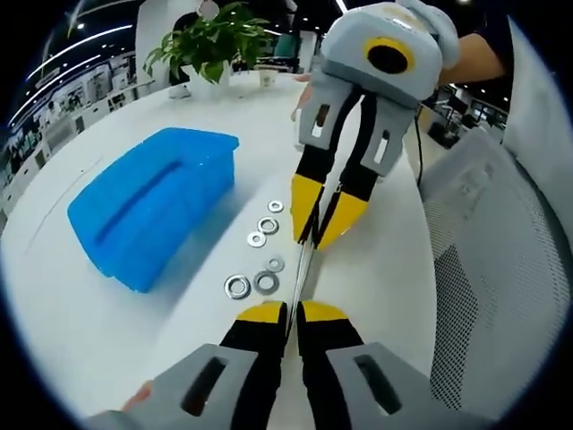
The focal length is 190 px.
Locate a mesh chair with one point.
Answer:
[483, 270]

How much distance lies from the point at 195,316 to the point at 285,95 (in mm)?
666

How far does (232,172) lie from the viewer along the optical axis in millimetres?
192

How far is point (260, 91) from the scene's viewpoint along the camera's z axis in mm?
574

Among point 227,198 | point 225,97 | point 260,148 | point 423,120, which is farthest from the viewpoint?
point 423,120

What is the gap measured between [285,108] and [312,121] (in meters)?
0.374

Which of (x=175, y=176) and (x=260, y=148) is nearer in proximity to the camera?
(x=175, y=176)

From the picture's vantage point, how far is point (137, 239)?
9.0 centimetres

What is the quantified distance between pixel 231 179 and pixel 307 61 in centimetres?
629.2

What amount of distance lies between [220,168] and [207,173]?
21mm

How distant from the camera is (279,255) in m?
0.151

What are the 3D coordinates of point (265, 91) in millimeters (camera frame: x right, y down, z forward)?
(-87, -454, 585)

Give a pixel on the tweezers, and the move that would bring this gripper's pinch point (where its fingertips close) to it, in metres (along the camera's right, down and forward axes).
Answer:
[303, 270], offset (0.008, -0.015, 0.029)

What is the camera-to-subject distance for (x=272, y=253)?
15.2cm

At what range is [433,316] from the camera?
0.115 m

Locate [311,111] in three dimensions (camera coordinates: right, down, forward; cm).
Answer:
(1.6, -7.4, 12.1)

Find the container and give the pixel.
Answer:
(148, 210)

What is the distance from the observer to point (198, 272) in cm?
13.0

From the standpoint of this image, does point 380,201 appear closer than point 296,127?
No

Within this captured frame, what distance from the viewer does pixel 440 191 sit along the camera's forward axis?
8.95 inches
